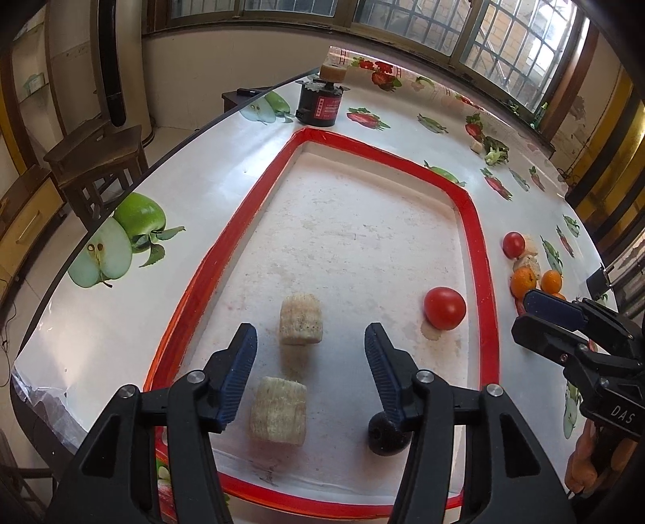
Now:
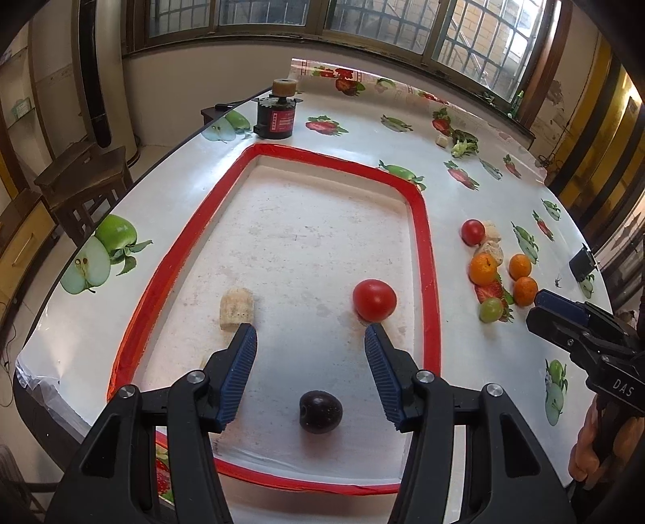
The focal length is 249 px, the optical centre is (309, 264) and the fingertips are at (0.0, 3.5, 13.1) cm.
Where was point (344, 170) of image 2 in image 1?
[396, 167]
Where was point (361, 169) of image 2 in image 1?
[413, 168]
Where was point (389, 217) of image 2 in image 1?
[441, 222]
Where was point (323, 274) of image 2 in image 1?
[386, 280]
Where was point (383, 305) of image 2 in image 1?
[456, 315]
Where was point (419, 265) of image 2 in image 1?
[473, 276]
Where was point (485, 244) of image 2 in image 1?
[525, 258]
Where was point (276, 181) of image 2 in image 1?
[326, 171]
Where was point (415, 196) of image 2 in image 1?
[465, 203]
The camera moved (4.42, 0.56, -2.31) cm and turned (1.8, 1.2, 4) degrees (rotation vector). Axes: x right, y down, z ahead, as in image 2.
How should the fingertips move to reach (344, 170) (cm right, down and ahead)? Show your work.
Same point in image 1: (396, 167)
Lens distortion: too large to triangulate
Depth by eye ≈ 27.7 cm
Right of the camera ≈ 4.1 cm
Down from the camera ≈ -11.1 cm
From the fingertips = (right, down, depth) - fingertips = (4.1, -11.1, 27.7) - (0.0, 3.5, 13.1) = (4.1, -14.6, 14.6) cm
If I closed now, would that point be between the fingertips? no
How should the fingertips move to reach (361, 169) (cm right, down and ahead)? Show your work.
Same point in image 1: (413, 168)
Lens distortion: too large to triangulate
Depth by eye ≈ 27.2 cm
Right of the camera ≈ 6.0 cm
Down from the camera ≈ -11.1 cm
From the fingertips = (right, down, depth) - fingertips = (6.0, -11.1, 27.2) - (0.0, 3.5, 13.1) = (6.0, -14.6, 14.1) cm
If I closed now, would that point be between the fingertips? no
